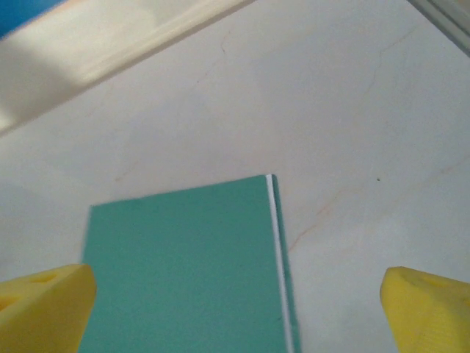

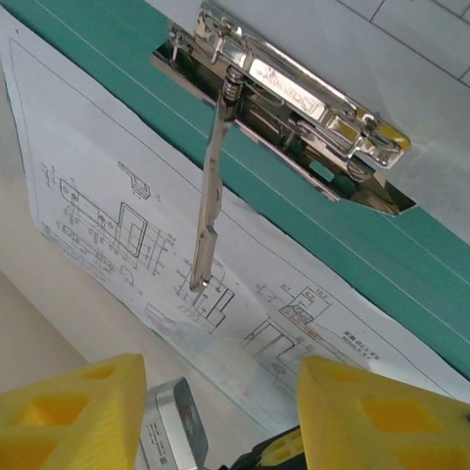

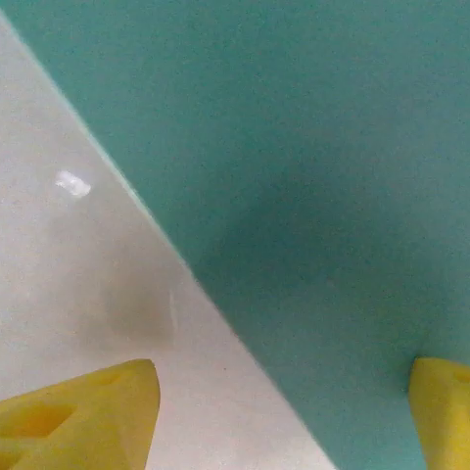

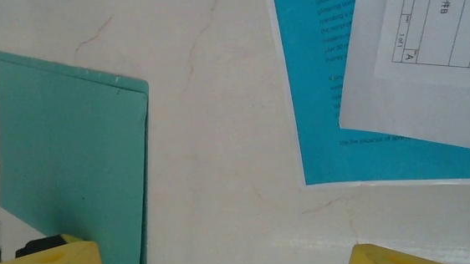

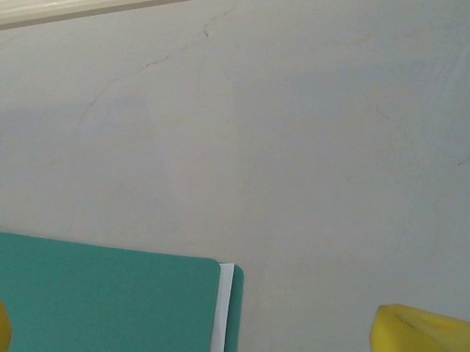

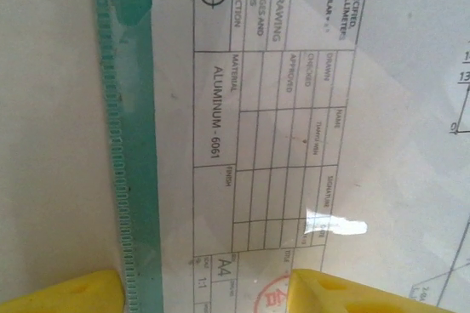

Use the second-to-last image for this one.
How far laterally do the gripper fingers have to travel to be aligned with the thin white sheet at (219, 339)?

Right by 0.5 in

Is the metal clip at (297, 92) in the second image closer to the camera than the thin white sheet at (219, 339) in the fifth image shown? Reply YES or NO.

YES

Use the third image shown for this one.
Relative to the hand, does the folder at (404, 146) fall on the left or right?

Right

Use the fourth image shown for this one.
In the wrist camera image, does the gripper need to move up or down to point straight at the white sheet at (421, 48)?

Up

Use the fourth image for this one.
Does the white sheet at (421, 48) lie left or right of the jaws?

Right

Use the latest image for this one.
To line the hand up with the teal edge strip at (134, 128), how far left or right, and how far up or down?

Left by 0.6 in / up by 1.8 in

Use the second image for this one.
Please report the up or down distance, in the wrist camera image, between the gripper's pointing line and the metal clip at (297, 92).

Up by 2.3 in

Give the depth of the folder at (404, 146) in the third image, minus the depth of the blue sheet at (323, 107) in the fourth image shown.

-5.6 in

